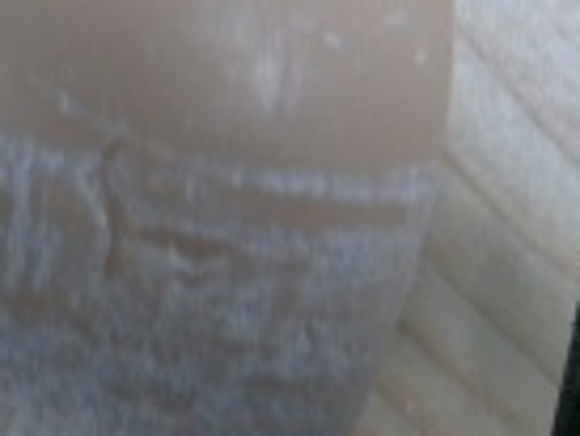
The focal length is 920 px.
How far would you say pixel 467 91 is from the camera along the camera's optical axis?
11.2 centimetres

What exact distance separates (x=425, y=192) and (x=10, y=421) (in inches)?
1.60

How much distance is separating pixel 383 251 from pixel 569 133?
4.3 centimetres

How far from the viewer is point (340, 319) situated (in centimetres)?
8.1

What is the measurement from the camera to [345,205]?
7.8cm

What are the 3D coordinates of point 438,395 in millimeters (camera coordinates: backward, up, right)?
(-124, -23, 18)

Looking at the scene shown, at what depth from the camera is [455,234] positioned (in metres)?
0.117

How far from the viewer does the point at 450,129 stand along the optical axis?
4.45 inches

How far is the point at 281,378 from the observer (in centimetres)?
8.0

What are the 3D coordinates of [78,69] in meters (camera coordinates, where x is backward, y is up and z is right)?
(-0.068, 0.011, -0.016)

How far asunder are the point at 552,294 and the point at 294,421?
50mm

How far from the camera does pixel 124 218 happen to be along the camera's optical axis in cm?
7.2

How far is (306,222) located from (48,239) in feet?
0.068

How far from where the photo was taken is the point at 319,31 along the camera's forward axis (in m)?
0.073

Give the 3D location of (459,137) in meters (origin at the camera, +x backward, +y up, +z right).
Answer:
(-0.113, 0.009, 0.018)

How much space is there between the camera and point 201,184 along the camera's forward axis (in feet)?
0.238
